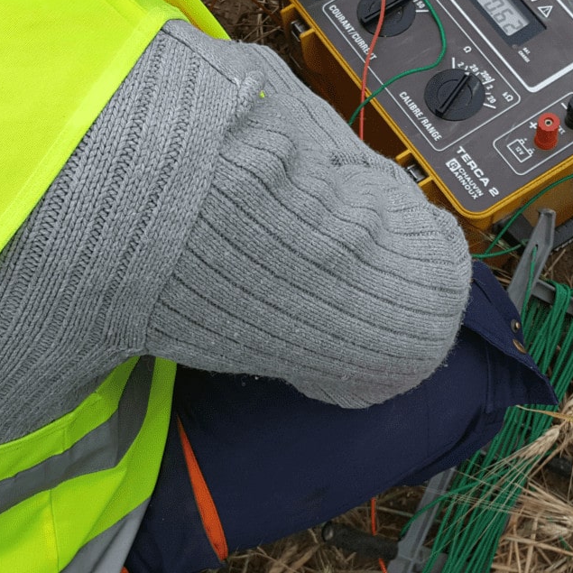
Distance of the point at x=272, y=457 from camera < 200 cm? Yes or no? yes
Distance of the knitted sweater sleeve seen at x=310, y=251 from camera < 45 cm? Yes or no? no
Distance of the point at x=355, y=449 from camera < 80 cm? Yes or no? no
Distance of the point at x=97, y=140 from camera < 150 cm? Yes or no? yes
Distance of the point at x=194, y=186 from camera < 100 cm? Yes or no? yes
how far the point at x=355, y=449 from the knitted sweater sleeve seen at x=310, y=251 Approximately 32.8 cm.
